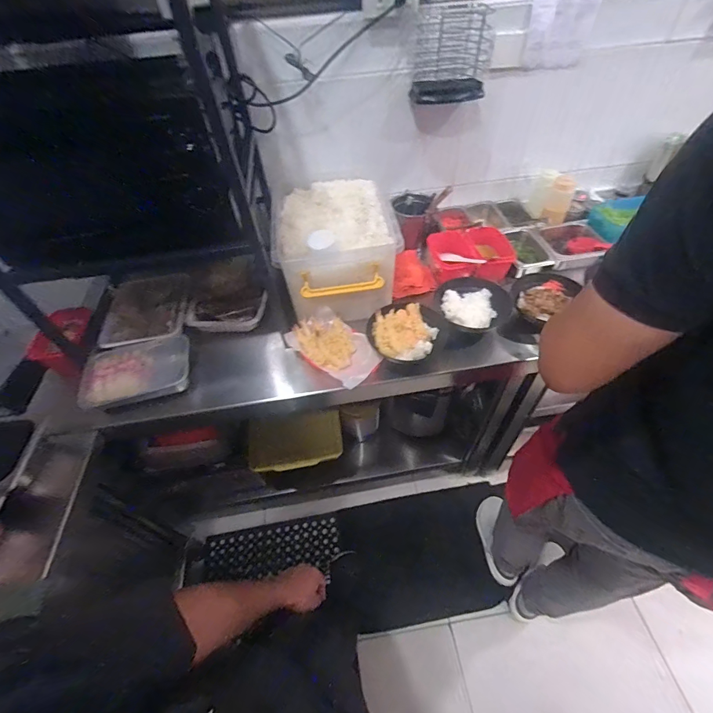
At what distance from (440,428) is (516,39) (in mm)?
1124

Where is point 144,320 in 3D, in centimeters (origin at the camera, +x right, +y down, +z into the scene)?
(-58.3, -9.8, 100.4)

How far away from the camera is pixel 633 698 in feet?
3.55

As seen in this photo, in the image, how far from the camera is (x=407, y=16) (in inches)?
31.07

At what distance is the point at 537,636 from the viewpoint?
46.19 inches

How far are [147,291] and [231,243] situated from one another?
284 millimetres

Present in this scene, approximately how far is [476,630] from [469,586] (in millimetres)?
158

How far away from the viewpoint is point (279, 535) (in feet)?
4.52

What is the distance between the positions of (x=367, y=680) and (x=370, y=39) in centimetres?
167.1

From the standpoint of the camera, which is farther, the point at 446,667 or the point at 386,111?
the point at 446,667

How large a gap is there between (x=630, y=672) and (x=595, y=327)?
53.39 inches

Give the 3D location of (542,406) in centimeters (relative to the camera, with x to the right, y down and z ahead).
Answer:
(54.8, 14.6, 107.3)

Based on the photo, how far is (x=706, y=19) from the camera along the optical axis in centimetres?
88.8

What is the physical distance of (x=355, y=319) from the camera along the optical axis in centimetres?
93.7

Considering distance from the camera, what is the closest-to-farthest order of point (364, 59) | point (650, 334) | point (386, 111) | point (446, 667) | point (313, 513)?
point (650, 334) < point (364, 59) < point (386, 111) < point (446, 667) < point (313, 513)

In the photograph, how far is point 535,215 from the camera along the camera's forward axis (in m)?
1.13

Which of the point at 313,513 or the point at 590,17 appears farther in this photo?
the point at 313,513

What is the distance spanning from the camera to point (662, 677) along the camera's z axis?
107.5cm

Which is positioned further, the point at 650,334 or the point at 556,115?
the point at 556,115

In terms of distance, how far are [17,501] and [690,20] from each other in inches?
70.89

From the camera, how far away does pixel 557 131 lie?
104.9cm

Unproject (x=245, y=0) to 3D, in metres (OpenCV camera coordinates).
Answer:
(-0.222, -0.713, 0.731)

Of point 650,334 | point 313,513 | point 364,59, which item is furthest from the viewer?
point 313,513
